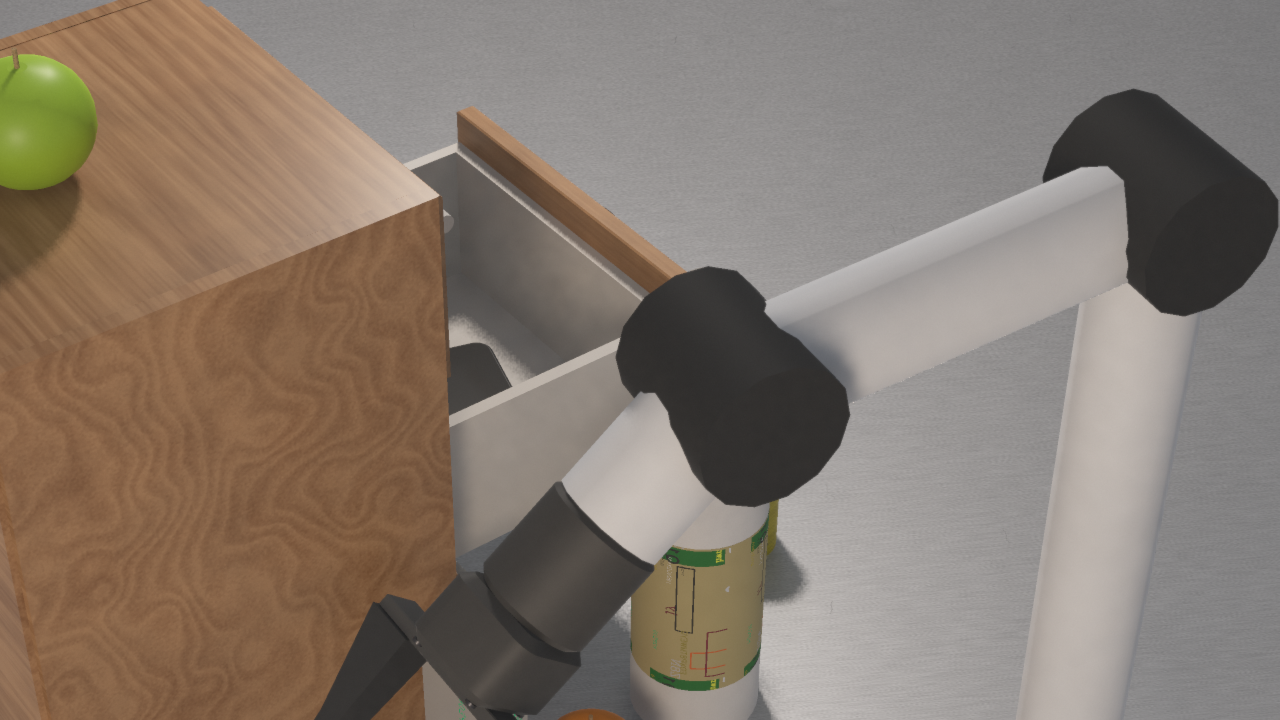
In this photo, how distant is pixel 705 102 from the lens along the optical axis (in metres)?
1.941

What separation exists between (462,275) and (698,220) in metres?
0.333

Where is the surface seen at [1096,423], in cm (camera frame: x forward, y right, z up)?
(101.0, 19.0, -2.6)

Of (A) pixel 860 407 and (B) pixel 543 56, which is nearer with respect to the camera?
(A) pixel 860 407

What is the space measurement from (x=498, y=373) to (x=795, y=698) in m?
0.260

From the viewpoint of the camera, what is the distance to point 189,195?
115.1 centimetres

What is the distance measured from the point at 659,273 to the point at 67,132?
35.8cm

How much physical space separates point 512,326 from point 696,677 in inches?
9.96

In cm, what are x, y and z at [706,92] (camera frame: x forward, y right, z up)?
(195.3, 5.4, 21.5)

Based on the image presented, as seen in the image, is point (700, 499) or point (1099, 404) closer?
point (700, 499)

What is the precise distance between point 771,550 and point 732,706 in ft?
0.514

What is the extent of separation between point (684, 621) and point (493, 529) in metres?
0.118

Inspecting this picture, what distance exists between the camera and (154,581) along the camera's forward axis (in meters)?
1.167

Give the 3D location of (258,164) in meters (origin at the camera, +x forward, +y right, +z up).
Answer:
(1.172, -0.185, 0.095)

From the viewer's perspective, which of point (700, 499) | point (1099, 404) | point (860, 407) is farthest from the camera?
point (860, 407)

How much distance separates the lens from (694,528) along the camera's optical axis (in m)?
1.303

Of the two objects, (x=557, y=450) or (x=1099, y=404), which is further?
(x=557, y=450)

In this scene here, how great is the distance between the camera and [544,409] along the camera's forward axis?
130.7cm

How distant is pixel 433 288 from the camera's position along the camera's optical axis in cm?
118.2

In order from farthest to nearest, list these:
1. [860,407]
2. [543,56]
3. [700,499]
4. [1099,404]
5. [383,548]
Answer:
[543,56]
[860,407]
[383,548]
[1099,404]
[700,499]

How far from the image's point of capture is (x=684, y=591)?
1.334 metres

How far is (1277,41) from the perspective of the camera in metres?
2.026

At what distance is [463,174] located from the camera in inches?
57.96
